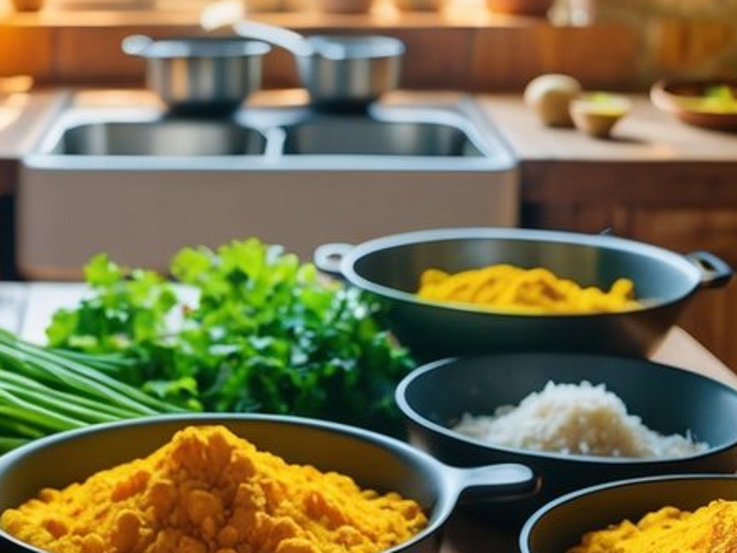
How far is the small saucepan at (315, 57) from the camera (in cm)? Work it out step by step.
Opposite edges: (237, 31), (405, 50)
True size ≈ 35.6 cm
Apparent size = √((405 - 237)² + (50 - 31)²) = 169 px
Focal length ≈ 1550 px
Distance from the camera = focal length × true size / apparent size = 1550 × 35.6 / 169 = 326.5 cm
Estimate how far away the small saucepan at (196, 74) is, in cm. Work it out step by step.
Opposite edges: (124, 53), (270, 48)
True size ≈ 30.2 cm
Apparent size = √((270 - 124)² + (53 - 48)²) = 146 px
Distance from the camera = focal length × true size / apparent size = 1550 × 30.2 / 146 = 320.6 cm
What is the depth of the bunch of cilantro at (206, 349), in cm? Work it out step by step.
Opposite edges: (48, 326), (411, 365)
True size ≈ 35.0 cm
Apparent size = √((411 - 48)² + (365 - 326)²) = 365 px
Distance from the camera = focal length × true size / apparent size = 1550 × 35.0 / 365 = 148.6 cm
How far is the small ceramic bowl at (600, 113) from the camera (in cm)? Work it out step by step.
Opposite edges: (570, 111), (630, 111)
True size ≈ 11.7 cm
Apparent size = 630 - 570 = 60 px
Distance from the camera = focal length × true size / apparent size = 1550 × 11.7 / 60 = 302.2 cm
